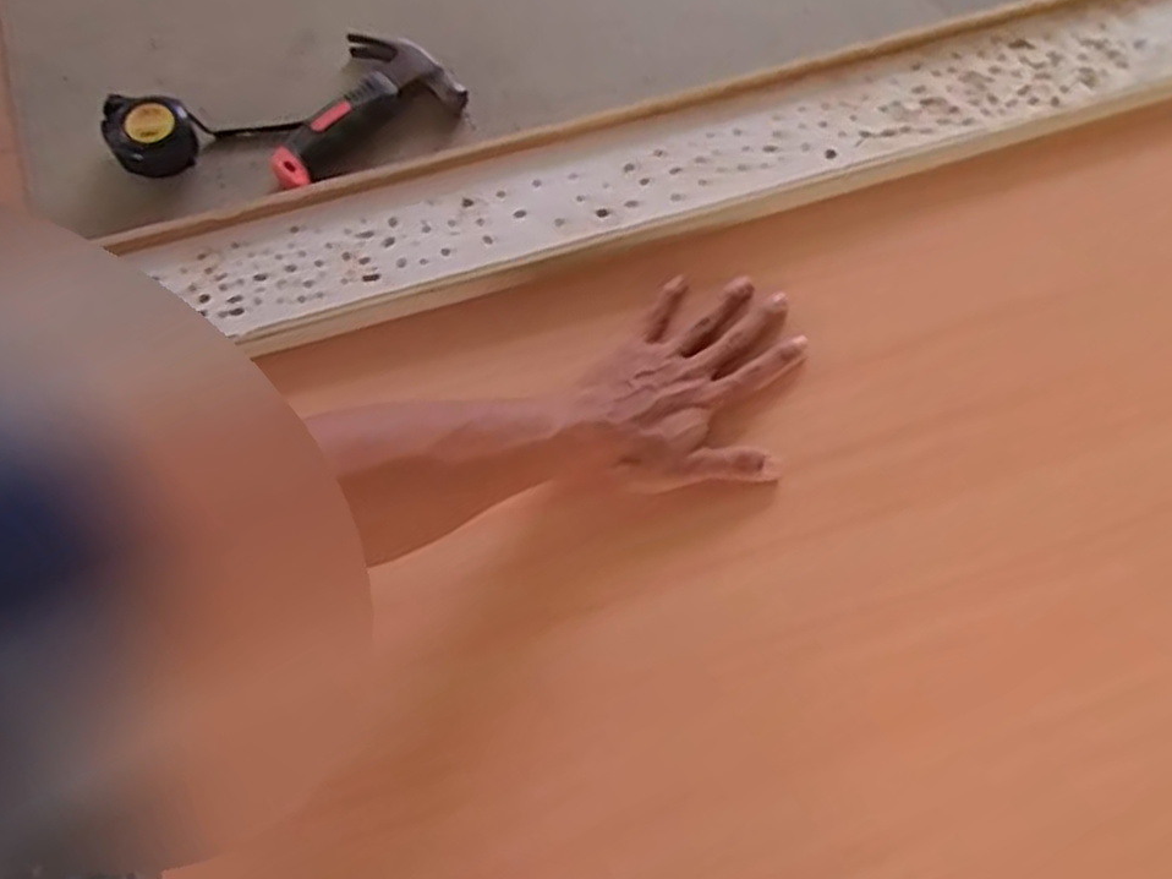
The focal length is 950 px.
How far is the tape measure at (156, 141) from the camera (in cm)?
72.6
